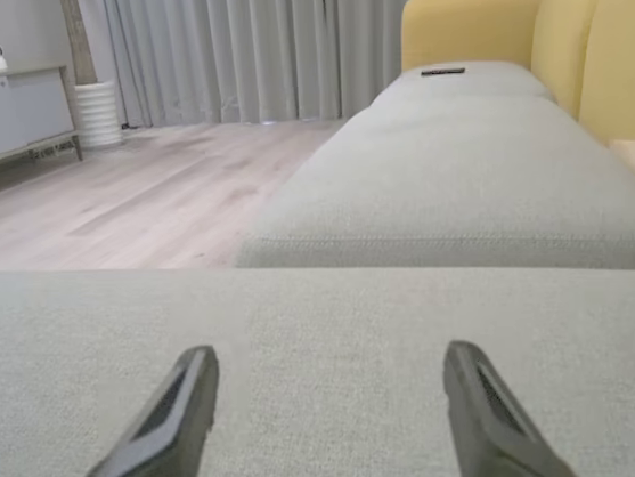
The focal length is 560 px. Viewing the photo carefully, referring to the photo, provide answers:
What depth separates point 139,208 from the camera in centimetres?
218.9

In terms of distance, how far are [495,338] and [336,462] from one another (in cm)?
14.0

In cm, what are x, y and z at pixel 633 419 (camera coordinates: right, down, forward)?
(15.2, 8.6, 25.7)

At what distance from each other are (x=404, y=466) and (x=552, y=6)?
230.2cm

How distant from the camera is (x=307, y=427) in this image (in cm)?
26.9

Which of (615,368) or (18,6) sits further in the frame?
(18,6)

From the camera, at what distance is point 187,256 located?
1646mm

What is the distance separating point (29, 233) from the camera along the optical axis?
1985 mm

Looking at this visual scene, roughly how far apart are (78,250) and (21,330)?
1462mm

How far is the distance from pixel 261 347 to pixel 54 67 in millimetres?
3123

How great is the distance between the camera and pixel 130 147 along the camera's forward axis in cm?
347.2

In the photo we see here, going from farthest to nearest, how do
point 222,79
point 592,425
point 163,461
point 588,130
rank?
point 222,79 > point 588,130 > point 592,425 > point 163,461

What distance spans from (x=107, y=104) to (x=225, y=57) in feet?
3.010

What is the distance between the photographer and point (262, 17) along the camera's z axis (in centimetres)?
387.6

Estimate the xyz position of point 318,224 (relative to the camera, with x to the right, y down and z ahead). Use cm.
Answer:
(0.1, -1.7, 70.8)

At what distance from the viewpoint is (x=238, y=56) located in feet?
13.082

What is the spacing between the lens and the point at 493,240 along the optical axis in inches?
25.17

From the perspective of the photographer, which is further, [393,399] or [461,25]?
[461,25]

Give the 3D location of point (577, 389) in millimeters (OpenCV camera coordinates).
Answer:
(135, 78, 282)

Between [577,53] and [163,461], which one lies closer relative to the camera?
[163,461]

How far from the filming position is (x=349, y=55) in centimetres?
384.4

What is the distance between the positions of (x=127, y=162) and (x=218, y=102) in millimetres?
1239

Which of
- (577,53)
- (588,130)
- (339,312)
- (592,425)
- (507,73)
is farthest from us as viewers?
(507,73)
